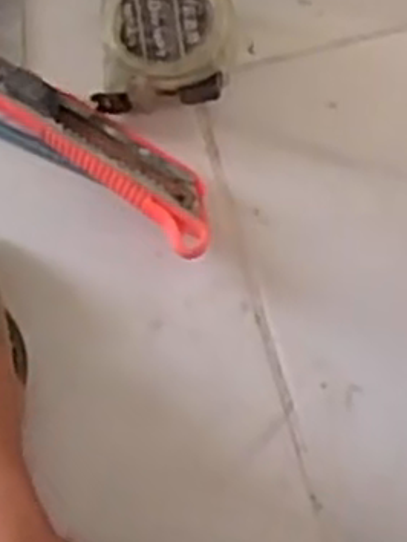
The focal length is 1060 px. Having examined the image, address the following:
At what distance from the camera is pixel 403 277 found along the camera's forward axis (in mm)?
485

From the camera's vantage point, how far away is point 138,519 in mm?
450

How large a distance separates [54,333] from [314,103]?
0.17 meters

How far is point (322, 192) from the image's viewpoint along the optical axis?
495 mm

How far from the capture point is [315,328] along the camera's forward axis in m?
0.48

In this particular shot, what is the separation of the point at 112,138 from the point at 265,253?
88mm

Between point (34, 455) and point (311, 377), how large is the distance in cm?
12.6

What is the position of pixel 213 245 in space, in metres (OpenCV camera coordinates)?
(0.004, -0.012, 0.485)

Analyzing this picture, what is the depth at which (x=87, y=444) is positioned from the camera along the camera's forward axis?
0.45m

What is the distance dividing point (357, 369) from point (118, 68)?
172 millimetres

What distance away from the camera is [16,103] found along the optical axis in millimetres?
482

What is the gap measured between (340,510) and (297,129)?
0.577ft

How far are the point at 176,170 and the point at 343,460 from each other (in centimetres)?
14.7

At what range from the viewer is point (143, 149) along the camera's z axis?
1.589 feet

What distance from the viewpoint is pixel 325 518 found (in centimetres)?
45.8

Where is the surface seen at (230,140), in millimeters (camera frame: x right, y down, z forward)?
(13, -62, 500)

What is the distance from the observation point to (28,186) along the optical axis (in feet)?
1.59

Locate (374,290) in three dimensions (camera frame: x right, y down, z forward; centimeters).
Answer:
(7.7, 0.8, 48.5)
